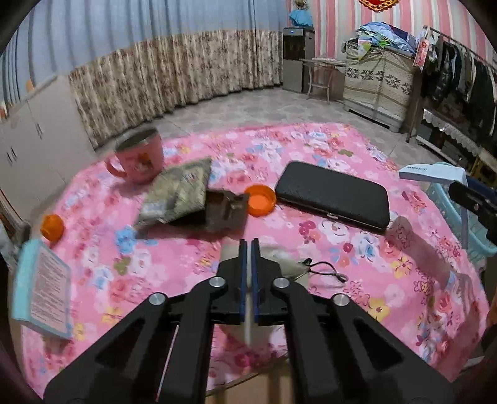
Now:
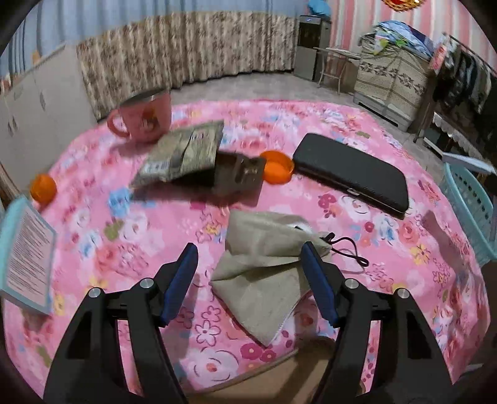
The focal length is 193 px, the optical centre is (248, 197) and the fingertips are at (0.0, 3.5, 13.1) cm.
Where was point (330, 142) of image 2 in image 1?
[311, 168]
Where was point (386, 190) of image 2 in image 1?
[364, 209]
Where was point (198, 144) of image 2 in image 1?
[189, 185]
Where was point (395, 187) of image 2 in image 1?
[374, 205]
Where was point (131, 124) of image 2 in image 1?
[127, 166]
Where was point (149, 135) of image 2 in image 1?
[145, 176]
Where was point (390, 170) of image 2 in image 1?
[370, 188]
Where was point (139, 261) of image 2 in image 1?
[147, 291]
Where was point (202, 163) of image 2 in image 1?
[193, 205]
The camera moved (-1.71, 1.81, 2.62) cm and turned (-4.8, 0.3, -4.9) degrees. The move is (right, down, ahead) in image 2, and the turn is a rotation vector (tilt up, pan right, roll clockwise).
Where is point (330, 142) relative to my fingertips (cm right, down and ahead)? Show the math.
In image 1: (311, 168)
Lens distortion: too large to triangulate
Estimated depth: about 23.1 cm
Right of the camera: about 10.9 cm
Down from the camera: about -7.4 cm
Offset = (right, down, depth) - fingertips = (10.9, -7.4, 23.1) - (0.0, 3.5, 13.1) = (10.9, -10.9, 10.0) cm
Would closing now pinch that exact spot? no
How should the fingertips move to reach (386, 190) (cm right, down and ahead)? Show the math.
In image 1: (364, 209)
Lens distortion: too large to triangulate
Estimated depth: about 17.8 cm
Right of the camera: about 15.7 cm
Down from the camera: about -0.9 cm
Offset = (right, down, depth) - fingertips = (15.7, -0.9, 17.8) - (0.0, 3.5, 13.1) = (15.7, -4.4, 4.7) cm
Would closing now pinch that exact spot? no
